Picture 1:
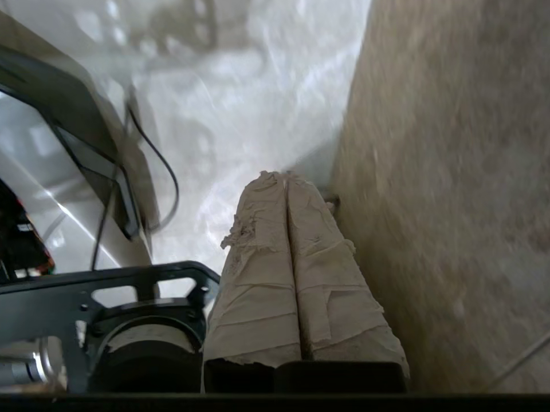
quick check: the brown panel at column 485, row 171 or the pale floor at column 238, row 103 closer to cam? Pretty sure it's the brown panel.
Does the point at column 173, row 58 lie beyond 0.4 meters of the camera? yep
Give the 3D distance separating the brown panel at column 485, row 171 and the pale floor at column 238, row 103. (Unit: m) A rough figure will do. About 0.43 meters apart.
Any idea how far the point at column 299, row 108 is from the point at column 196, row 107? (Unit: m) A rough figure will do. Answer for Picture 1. I'd say 0.20 meters.
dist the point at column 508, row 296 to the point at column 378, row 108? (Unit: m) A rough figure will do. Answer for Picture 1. Around 0.35 meters, point to point.
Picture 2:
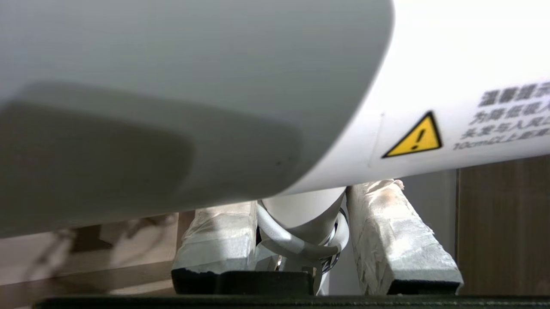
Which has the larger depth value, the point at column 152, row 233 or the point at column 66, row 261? It's the point at column 152, row 233.
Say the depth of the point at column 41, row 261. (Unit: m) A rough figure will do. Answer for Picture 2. It's 0.56 meters away.
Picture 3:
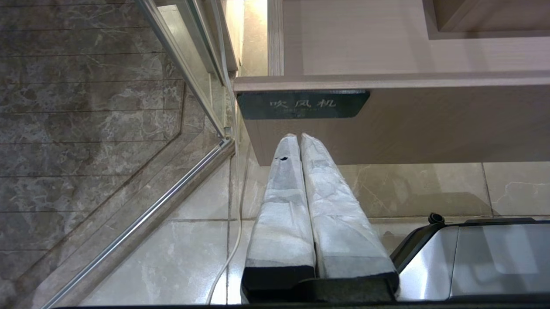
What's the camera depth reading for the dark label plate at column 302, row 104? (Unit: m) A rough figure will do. About 0.21 meters from the camera.
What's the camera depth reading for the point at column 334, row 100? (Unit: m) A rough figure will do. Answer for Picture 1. Approximately 0.73 meters.
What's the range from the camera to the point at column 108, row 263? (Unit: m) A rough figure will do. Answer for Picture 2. About 0.64 meters.
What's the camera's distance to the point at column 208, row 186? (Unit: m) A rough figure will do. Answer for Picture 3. Looks like 0.60 meters.
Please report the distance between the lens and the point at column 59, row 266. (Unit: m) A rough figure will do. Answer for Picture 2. 0.58 meters from the camera.
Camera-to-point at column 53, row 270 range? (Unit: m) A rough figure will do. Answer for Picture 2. That's 0.57 meters.
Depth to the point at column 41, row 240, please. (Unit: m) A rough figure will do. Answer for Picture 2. 0.56 meters, roughly.
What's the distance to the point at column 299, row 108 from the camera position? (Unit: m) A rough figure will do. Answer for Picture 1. 0.72 meters, roughly.
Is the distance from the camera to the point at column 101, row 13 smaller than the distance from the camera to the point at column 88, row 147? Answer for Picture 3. nope
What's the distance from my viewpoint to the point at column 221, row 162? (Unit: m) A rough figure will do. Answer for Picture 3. The camera is 0.61 meters from the point at column 221, row 162.
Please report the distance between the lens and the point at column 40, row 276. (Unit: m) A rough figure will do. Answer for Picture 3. 0.54 meters from the camera.
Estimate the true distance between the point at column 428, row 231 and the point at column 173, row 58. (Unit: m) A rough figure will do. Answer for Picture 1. Looks like 0.48 meters.
